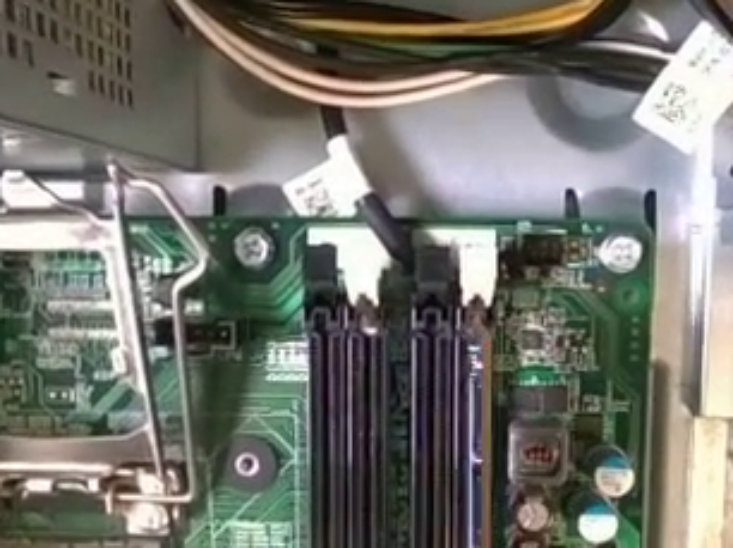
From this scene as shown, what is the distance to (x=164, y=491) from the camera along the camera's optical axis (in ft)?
0.603

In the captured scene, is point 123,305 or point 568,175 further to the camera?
point 568,175

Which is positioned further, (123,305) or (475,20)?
(475,20)

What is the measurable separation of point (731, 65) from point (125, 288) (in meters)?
0.108

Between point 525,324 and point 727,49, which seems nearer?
point 727,49

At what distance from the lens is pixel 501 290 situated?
0.181 meters

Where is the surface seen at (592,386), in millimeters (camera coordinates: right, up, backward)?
(45, -22, -184)

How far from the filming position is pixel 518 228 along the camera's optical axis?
18.5 cm

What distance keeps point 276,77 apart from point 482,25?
1.62 inches

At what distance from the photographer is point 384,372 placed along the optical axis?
0.595ft

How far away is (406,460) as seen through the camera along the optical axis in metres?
0.182

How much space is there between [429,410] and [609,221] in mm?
51

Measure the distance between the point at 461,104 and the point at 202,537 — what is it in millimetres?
102

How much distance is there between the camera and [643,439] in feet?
0.605

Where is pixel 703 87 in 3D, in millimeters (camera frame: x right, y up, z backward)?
(56, 31, -157)

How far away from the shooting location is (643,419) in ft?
0.604

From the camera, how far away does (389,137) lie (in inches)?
7.62

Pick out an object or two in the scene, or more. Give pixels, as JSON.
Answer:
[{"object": "cables", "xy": [695, 82]}]
